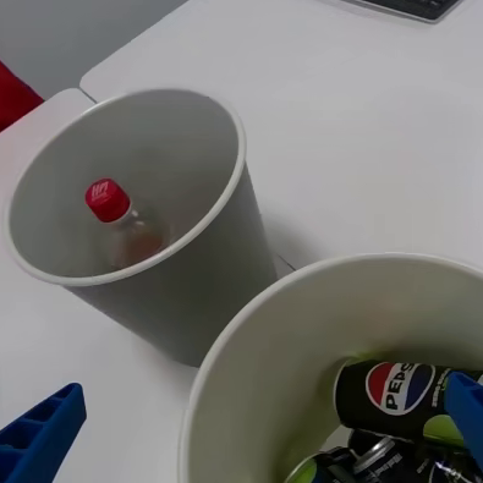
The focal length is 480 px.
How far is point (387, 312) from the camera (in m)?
0.31
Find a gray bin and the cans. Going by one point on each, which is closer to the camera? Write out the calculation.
Gray bin: pixel (199, 272), depth ≈ 36.3 cm
Cans: pixel (396, 390), depth ≈ 31.6 cm
Compare the depths: 31.6 < 36.3
Closer to the camera: cans
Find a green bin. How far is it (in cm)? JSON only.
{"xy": [225, 437], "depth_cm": 28.5}
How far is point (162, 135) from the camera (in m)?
0.46
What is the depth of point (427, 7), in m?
0.74
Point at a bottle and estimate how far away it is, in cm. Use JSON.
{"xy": [120, 223], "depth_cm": 41.5}
